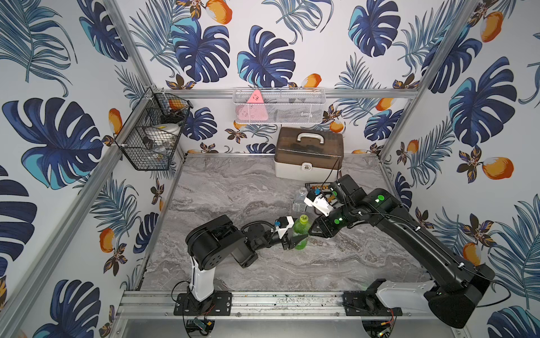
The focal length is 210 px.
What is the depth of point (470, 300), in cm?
37.3
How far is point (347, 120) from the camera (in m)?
1.09
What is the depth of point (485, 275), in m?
0.40
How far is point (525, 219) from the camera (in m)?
0.55
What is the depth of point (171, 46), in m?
0.82
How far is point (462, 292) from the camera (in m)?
0.39
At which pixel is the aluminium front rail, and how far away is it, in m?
(288, 304), 0.772 m
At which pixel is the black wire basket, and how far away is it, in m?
(149, 139), 0.841 m
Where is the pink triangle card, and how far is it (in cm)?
(255, 109), 92.0 cm
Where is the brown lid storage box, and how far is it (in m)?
(300, 154), 0.968 m
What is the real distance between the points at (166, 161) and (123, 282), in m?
0.48
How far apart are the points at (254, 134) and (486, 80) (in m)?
0.93
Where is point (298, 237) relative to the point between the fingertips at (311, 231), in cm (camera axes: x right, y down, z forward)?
-3.6, 3.8, 5.4
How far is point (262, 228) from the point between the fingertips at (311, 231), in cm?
16.4
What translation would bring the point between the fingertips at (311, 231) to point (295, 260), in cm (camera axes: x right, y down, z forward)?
-3.5, 16.1, 15.7
